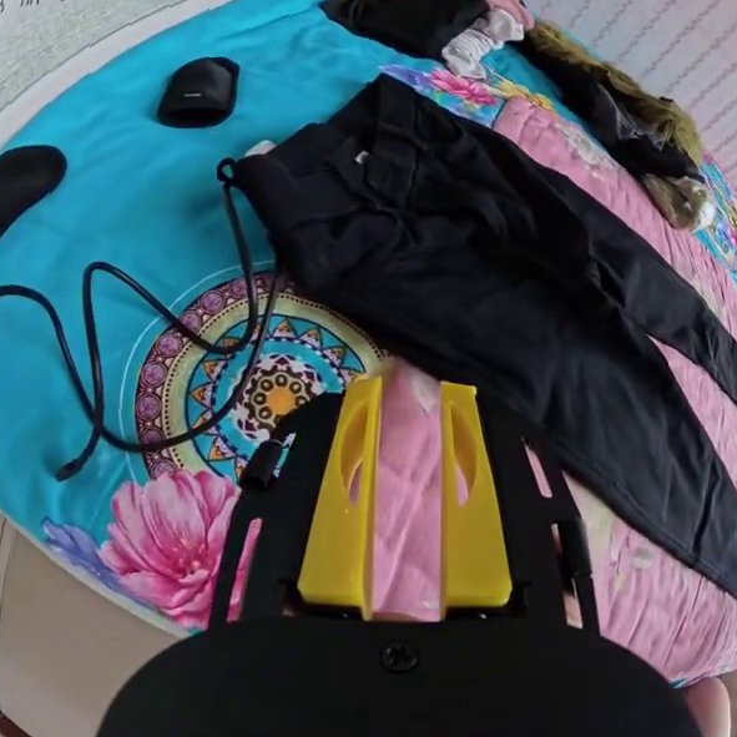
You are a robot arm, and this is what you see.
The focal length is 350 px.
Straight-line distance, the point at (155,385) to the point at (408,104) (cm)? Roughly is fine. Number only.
38
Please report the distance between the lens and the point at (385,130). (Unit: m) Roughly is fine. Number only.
0.31
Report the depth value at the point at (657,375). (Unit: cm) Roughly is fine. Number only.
29
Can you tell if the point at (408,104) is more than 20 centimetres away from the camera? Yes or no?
yes
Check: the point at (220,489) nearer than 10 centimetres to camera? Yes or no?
no
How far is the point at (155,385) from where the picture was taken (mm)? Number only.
202
